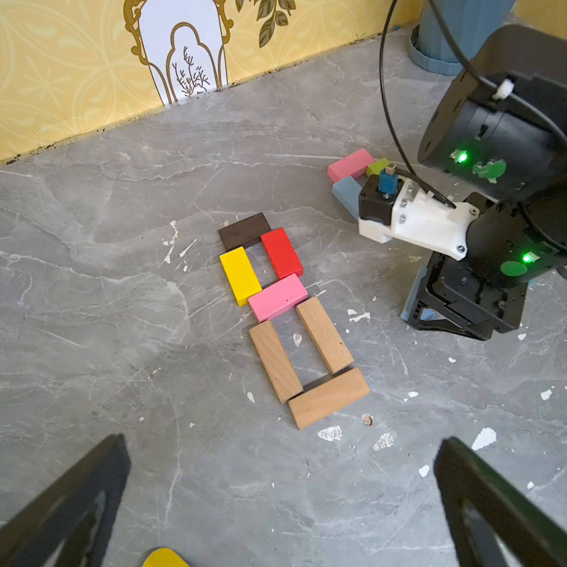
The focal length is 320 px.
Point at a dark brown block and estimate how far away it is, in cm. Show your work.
Position in the image: (243, 233)
Edge pixels: (222, 242), (268, 223)
Span in the image = sqrt((268 - 222)^2 + (242 - 223)^2) = 50 px
Real span: about 5.9 cm
Depth = focal length * real span / span in the image = 320 * 5.9 / 50 = 37.8 cm
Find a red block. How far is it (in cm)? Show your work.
Position in the image: (278, 244)
Edge pixels: (271, 231), (291, 273)
Span in the image = sqrt((291 - 271)^2 + (273 - 231)^2) = 47 px
Real span: about 5.6 cm
Depth = focal length * real span / span in the image = 320 * 5.6 / 47 = 38.1 cm
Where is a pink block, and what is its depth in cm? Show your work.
Position in the image: (287, 292)
Edge pixels: (254, 312), (302, 284)
Span in the image = sqrt((302 - 254)^2 + (312 - 284)^2) = 56 px
Real span: about 5.9 cm
Depth = focal length * real span / span in the image = 320 * 5.9 / 56 = 33.7 cm
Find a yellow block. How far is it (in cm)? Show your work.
Position in the image: (236, 264)
Edge pixels: (230, 251), (250, 296)
Span in the image = sqrt((250 - 230)^2 + (296 - 251)^2) = 49 px
Real span: about 5.7 cm
Depth = focal length * real span / span in the image = 320 * 5.7 / 49 = 37.2 cm
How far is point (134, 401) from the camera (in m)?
0.312
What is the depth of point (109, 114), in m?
0.521
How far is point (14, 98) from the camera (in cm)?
45.2
